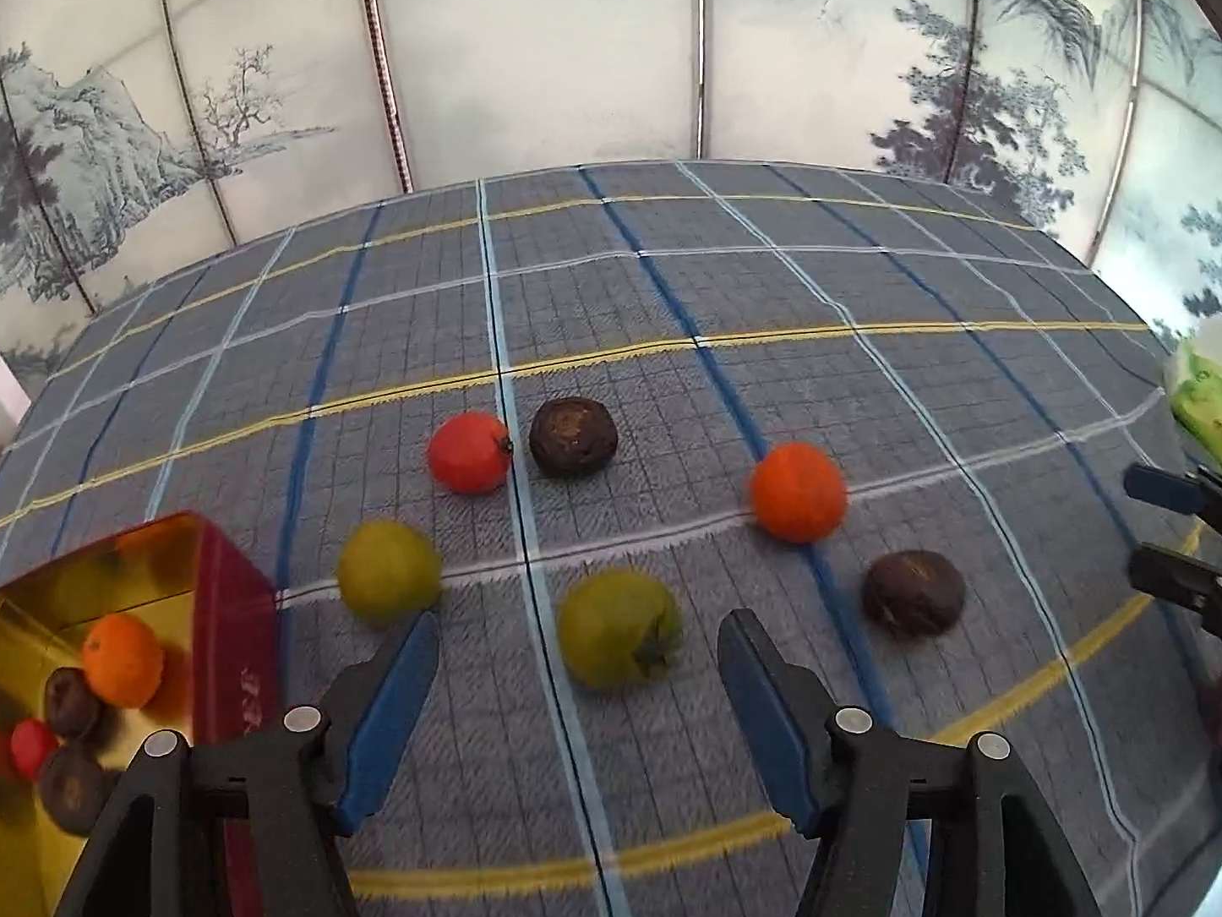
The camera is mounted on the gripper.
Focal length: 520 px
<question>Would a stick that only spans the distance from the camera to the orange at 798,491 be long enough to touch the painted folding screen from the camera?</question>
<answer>no</answer>
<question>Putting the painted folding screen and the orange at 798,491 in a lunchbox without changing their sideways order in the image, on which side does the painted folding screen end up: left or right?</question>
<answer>left</answer>
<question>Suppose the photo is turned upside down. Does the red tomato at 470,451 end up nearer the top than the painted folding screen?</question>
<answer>yes</answer>
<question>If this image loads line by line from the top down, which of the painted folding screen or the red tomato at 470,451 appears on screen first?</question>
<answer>the painted folding screen</answer>
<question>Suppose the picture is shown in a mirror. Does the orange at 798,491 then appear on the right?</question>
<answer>no</answer>
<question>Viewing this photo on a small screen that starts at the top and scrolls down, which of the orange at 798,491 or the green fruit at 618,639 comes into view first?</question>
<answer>the orange</answer>
